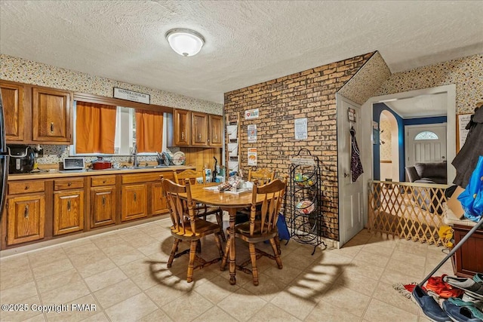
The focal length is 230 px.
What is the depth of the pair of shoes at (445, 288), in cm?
194.7
